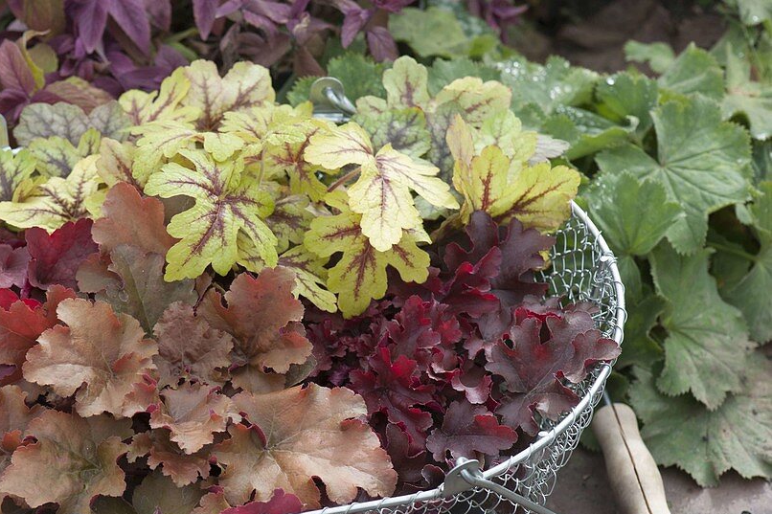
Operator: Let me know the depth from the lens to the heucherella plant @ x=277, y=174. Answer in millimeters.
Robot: 922 mm, roughly.
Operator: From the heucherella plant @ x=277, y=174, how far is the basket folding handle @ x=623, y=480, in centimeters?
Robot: Looks like 30.4 cm.
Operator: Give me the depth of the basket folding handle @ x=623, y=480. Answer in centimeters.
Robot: Around 98.1 cm.
